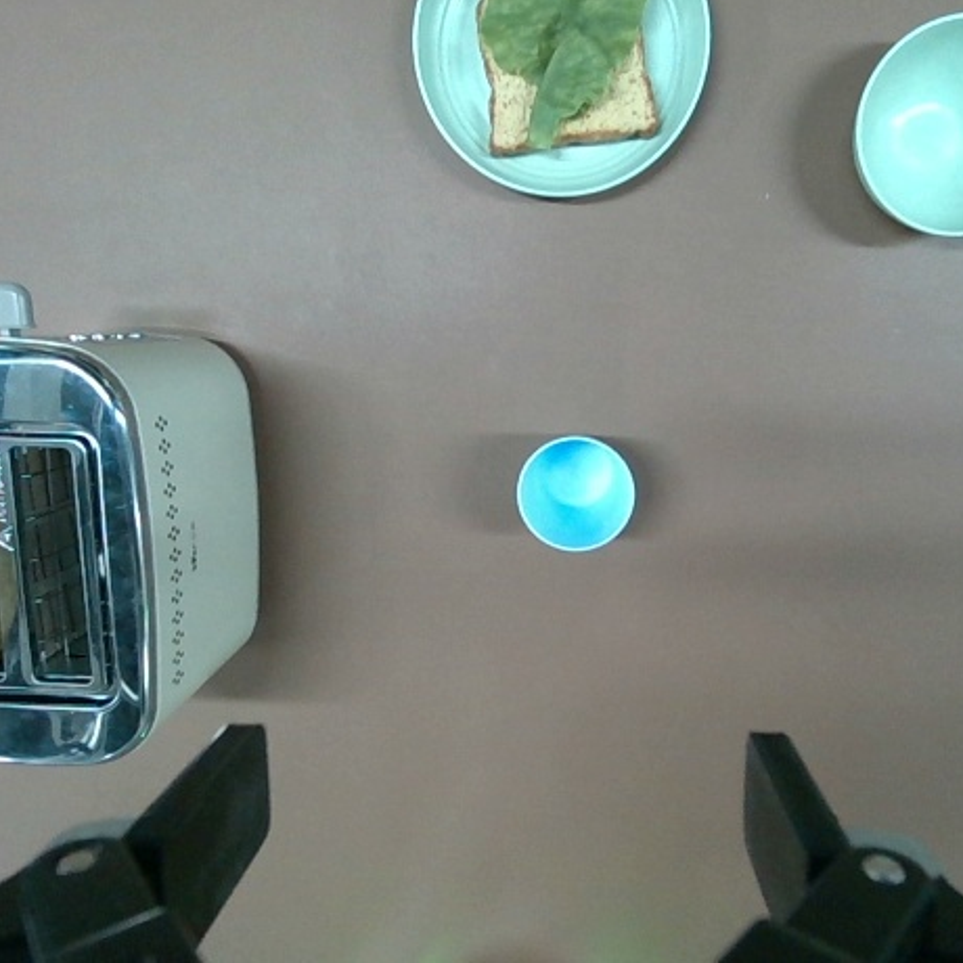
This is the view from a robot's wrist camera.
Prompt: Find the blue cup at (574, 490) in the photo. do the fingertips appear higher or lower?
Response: Lower.

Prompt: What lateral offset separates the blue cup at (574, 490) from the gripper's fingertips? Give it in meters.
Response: Right by 0.021 m.

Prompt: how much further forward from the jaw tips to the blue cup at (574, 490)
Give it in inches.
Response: Around 17.6 in.

